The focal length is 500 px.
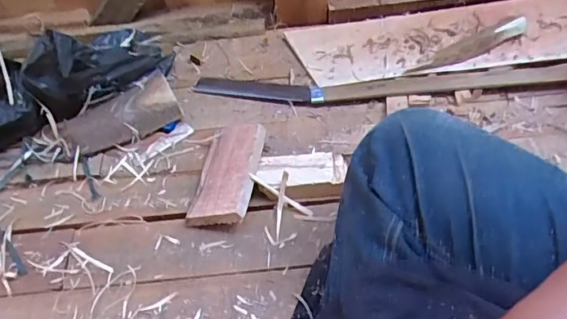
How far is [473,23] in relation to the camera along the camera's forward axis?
780mm

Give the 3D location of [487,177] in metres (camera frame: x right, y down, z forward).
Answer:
(0.174, 0.016, 0.425)

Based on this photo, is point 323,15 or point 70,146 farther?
point 323,15

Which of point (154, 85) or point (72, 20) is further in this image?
point (72, 20)

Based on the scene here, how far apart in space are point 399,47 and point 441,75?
0.268 ft

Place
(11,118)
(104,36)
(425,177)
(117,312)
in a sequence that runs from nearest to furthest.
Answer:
(425,177) → (117,312) → (11,118) → (104,36)

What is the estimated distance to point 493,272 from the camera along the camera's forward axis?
1.266 ft

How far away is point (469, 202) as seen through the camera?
0.413 metres

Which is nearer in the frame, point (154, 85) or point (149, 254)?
point (149, 254)

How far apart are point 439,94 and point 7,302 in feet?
2.079

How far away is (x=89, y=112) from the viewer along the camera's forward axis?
0.734 m

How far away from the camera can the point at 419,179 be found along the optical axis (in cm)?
43.1

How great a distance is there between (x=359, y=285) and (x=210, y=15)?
1.970 ft

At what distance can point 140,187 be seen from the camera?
68.6 cm

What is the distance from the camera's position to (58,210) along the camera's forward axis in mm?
672

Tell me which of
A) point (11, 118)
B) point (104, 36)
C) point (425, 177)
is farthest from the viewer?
point (104, 36)

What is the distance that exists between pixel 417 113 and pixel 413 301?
177 millimetres

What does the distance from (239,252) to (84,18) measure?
52.2cm

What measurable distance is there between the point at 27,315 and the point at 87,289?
0.235 ft

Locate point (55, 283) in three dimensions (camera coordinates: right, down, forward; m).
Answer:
(-0.280, 0.152, 0.611)

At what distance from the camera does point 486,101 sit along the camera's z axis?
72.8cm

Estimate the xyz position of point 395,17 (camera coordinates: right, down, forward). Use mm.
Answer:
(186, -236, 832)

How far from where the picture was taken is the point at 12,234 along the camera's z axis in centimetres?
65.6
